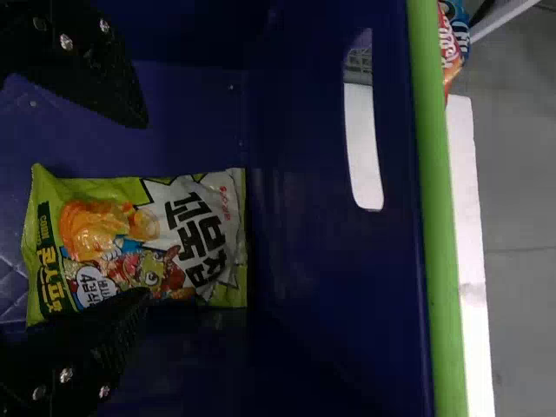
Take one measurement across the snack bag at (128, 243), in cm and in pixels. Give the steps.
Physical span ≈ 23.3 cm
Endpoints: (22, 245), (244, 242)
Apparent span = √((244 − 22)² + (245 − 242)²) = 222 px
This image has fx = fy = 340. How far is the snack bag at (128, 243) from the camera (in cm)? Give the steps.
Depth = focal length × physical span / apparent span = 340 × 23.3 / 222 = 35.7 cm
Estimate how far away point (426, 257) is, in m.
0.16
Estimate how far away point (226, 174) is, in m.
0.42
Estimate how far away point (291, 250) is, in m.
0.32
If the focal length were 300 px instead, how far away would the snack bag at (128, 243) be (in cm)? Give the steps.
Depth = focal length × physical span / apparent span = 300 × 23.3 / 222 = 31.5 cm
